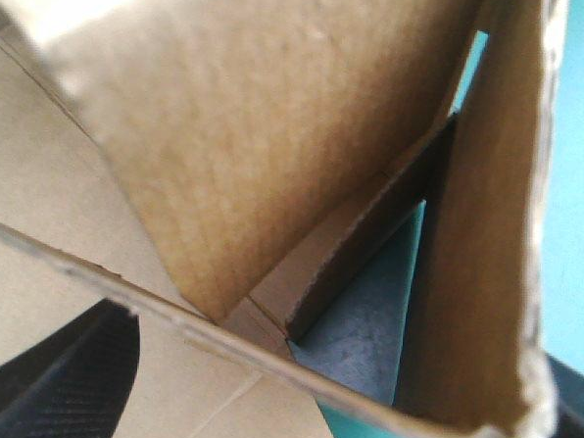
- Is the point at <60, 208> further away from the camera than the point at <250, 435>? Return a boolean.
- True
- For this image, determine the depth of the point at <392, 289>.
- 230 mm.
- Depth reading at the point at <177, 376>?
- 224 mm.
- From the point at <147, 316>, how far is the point at <119, 234>?
- 48 mm.
- depth of the point at <81, 301>
- 243 mm.
- I'd like to know the distance between the point at <250, 435> and the point at <392, 289>.
- 90 mm.
